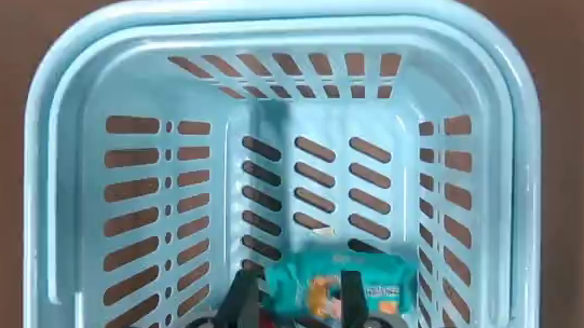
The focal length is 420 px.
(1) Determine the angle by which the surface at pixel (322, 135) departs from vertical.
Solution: 89 deg.
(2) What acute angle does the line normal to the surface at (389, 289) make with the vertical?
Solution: 5 deg.
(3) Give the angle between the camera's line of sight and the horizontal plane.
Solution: 79 deg.
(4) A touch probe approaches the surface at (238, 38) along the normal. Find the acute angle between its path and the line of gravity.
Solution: 69 deg.
